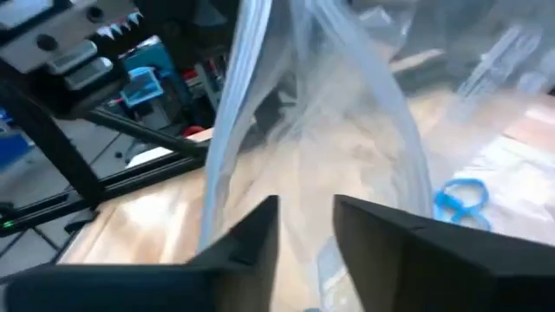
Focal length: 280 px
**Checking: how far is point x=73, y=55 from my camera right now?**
4.5 inches.

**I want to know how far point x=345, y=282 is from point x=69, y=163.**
19.6 inches.

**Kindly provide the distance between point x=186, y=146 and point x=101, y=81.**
15.3 inches.

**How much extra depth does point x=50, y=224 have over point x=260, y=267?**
18.2 inches.

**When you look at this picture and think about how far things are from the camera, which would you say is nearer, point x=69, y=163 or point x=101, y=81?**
Point x=101, y=81.

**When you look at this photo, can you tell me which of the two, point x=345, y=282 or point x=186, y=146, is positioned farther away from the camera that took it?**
Point x=186, y=146.

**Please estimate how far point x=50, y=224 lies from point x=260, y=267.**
25.1 inches.

